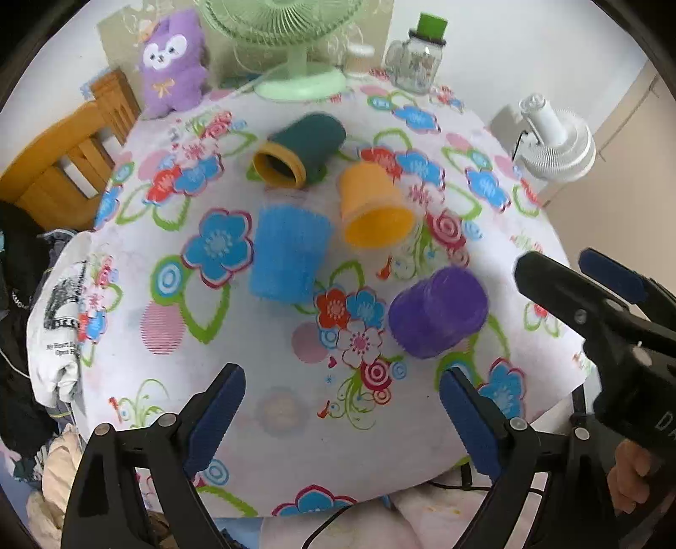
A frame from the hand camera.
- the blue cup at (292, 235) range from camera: 19 cm
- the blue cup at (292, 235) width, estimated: 6 cm
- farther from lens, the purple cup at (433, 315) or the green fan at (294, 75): The green fan
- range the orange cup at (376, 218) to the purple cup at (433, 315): 13 cm
